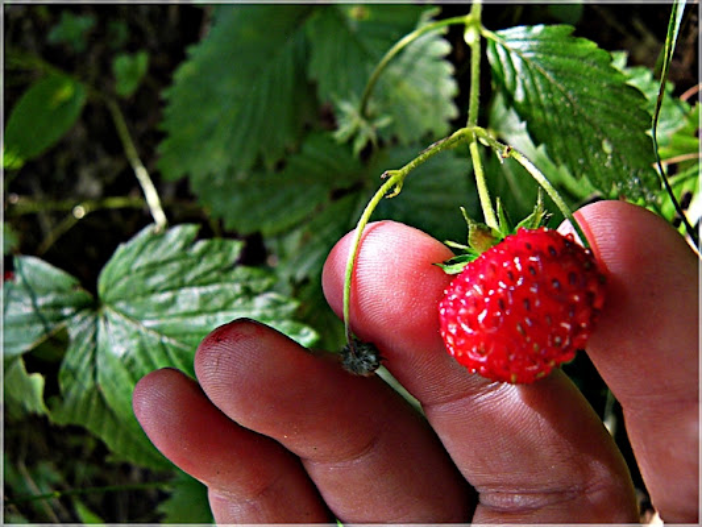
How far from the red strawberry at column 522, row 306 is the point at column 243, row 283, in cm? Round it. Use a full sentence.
The estimated distance from the red strawberry at column 522, row 306 to the point at column 243, row 283 is 6cm.

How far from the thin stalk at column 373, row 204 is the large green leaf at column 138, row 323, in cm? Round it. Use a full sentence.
The estimated distance from the thin stalk at column 373, row 204 to the large green leaf at column 138, row 323 is 6cm.

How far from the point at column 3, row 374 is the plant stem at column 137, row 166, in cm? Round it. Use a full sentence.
The estimated distance from the point at column 3, row 374 to the plant stem at column 137, row 166 is 5cm.

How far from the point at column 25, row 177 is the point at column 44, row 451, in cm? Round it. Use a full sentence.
The estimated distance from the point at column 25, row 177 to the point at column 44, row 451 is 6cm.

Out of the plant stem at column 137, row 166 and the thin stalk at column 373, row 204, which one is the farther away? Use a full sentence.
From the camera's viewpoint, the farther of the plant stem at column 137, row 166 and the thin stalk at column 373, row 204 is the plant stem.

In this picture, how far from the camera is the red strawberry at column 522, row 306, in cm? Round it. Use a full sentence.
Along the camera's viewing axis, the red strawberry at column 522, row 306 is 12cm out.

